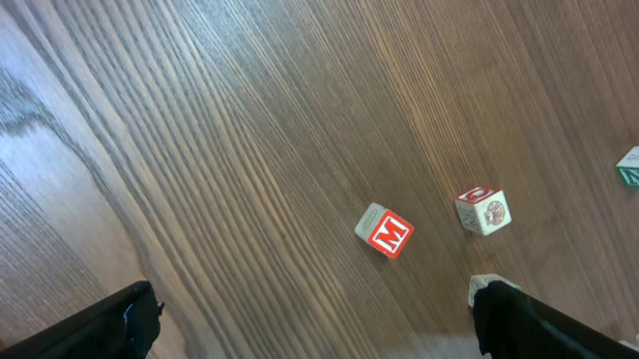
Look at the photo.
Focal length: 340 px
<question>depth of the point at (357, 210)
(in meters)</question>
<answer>0.284</answer>
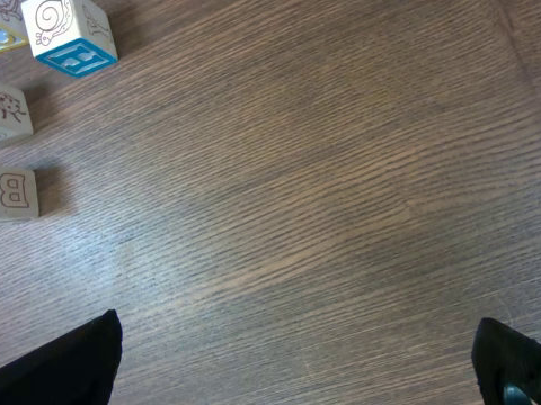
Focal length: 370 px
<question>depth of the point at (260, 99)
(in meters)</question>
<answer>0.198</answer>
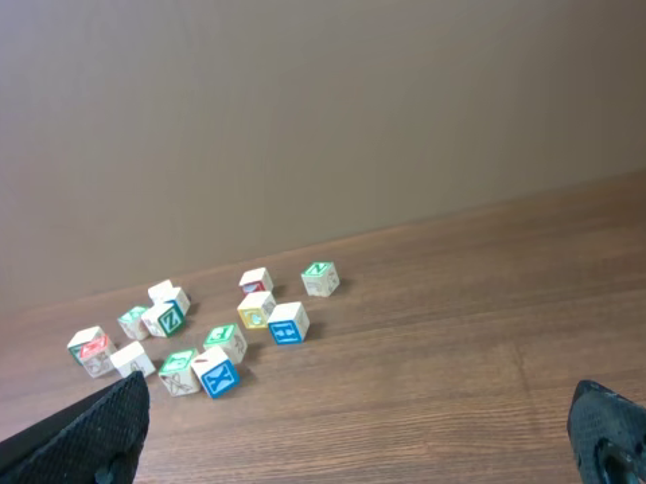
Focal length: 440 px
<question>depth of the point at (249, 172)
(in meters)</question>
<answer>0.619</answer>
